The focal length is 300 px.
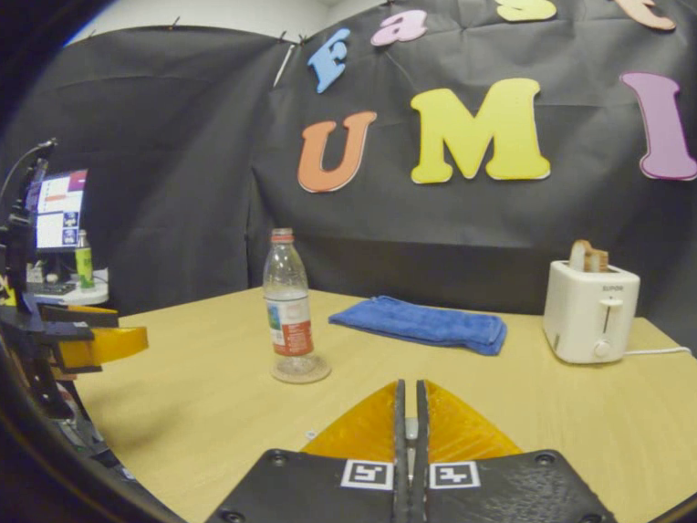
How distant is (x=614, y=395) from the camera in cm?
22.1

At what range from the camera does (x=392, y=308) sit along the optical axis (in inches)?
26.42

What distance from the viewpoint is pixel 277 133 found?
1.077 m

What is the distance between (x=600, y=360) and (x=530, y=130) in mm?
586

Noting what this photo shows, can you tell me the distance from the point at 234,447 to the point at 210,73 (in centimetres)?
146.9

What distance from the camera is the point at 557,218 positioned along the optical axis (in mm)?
505

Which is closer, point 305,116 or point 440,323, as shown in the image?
point 440,323

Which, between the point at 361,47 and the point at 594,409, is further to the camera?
the point at 361,47

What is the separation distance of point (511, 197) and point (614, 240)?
0.886 feet

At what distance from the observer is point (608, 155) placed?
39.1 centimetres

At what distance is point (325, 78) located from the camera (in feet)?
3.183

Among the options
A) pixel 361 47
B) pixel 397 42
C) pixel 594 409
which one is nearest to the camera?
pixel 594 409

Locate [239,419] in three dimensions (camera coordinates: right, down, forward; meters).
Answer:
(-0.143, 0.207, 0.281)

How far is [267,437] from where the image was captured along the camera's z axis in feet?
0.829

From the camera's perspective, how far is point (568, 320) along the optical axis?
34.8cm

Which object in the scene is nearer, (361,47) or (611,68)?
(611,68)

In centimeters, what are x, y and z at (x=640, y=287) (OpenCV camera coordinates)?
(64.1, 7.3, 39.9)

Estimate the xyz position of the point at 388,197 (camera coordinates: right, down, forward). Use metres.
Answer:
(0.106, -0.202, 0.788)

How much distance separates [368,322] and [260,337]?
22.5cm

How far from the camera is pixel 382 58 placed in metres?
0.789

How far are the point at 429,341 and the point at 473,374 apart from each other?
135 millimetres

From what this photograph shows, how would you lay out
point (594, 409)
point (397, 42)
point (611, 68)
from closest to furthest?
1. point (594, 409)
2. point (611, 68)
3. point (397, 42)

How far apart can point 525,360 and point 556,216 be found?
1.199 ft
